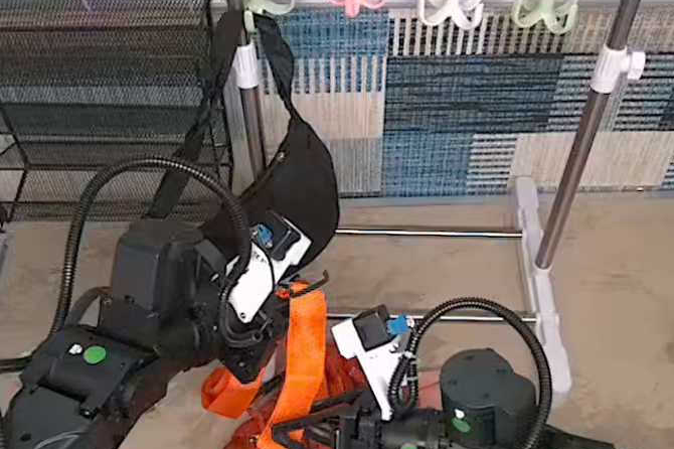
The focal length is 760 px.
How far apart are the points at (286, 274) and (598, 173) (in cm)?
76.2
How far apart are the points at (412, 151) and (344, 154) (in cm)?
10.8
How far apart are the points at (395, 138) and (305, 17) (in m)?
0.247
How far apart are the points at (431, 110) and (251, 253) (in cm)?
60.2
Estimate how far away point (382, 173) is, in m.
1.231
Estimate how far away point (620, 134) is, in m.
1.177
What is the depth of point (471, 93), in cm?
111.8
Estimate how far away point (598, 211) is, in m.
1.218
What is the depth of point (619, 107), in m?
1.144
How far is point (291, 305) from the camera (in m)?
0.717
